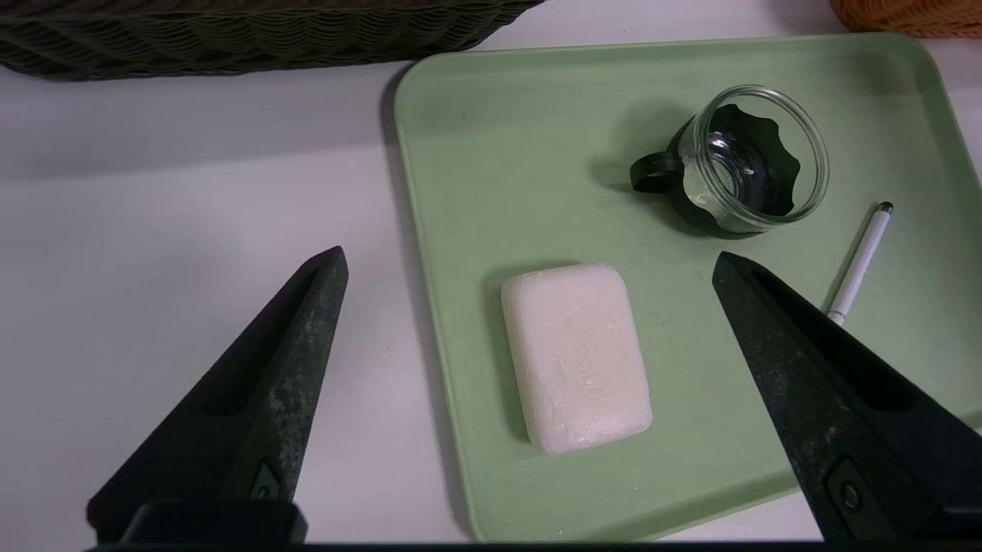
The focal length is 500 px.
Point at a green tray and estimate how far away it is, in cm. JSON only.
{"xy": [530, 123], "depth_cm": 28.4}
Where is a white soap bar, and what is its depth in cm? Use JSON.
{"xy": [568, 307], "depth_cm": 23.8}
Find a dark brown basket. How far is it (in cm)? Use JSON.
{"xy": [70, 39], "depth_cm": 19.2}
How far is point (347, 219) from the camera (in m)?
0.254
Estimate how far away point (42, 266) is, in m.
0.222
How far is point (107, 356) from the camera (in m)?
0.220
